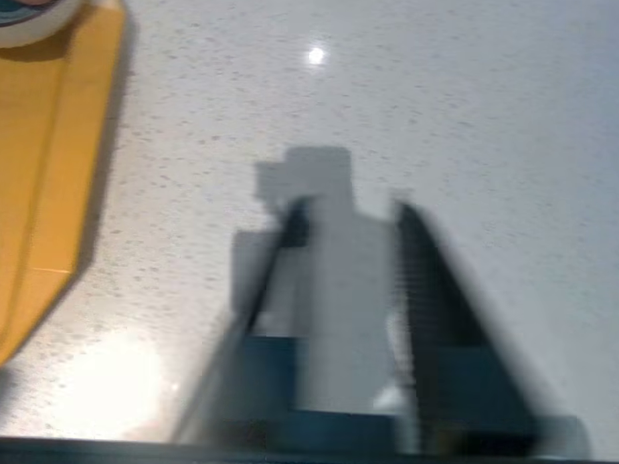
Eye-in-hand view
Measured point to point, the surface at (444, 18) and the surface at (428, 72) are five centimetres apart.
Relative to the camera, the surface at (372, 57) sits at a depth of thirty-four centimetres.
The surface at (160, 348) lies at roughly twenty-eight centimetres from the camera.
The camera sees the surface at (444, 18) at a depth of thirty-six centimetres.
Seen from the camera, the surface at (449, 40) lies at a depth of thirty-six centimetres.
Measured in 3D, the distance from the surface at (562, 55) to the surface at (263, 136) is twenty-eight centimetres.
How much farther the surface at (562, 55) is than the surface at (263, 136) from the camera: seven centimetres.
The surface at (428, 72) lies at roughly thirty-five centimetres from the camera.
